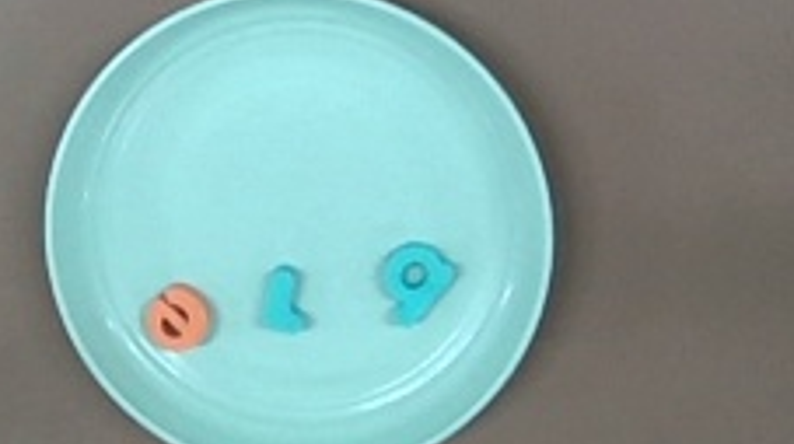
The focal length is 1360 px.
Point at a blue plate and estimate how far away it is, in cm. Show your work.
Position in the image: (295, 218)
Edges: (47, 232), (550, 232)
Size in pixels = 550 - 47 = 503 px
Physical size ≈ 19.7 cm
Depth = focal length * physical size / size in pixels = 1360 * 19.7 / 503 = 53.3 cm
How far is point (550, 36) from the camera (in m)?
0.535
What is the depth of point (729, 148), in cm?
53.5
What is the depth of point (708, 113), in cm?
53.4
